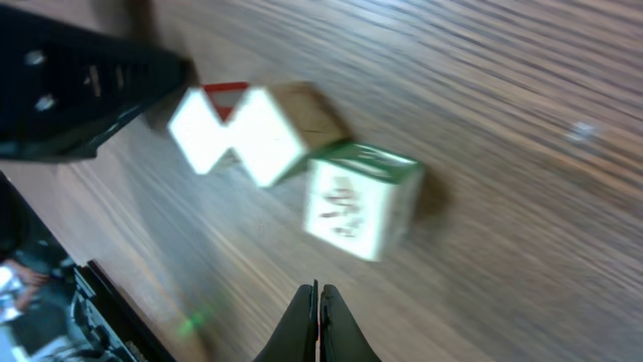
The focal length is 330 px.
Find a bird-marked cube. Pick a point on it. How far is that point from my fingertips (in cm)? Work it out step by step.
Where the fingertips would meet: pixel (317, 299), depth ≈ 9.5 cm
Bird-marked cube: pixel (197, 125), depth ≈ 14.5 cm
Forward = object depth - fingertip depth = 14.5 - 9.5 = 5.0 cm
Right of the fingertips ≈ -5.4 cm
Down from the fingertips ≈ -5.9 cm
Straight-line distance = sqrt(forward^2 + right^2 + down^2) = sqrt(5.0^2 + (-5.4)^2 + (-5.9)^2) = 9.4 cm
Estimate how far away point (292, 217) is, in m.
0.17
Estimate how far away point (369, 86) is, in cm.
12.5
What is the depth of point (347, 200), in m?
0.11
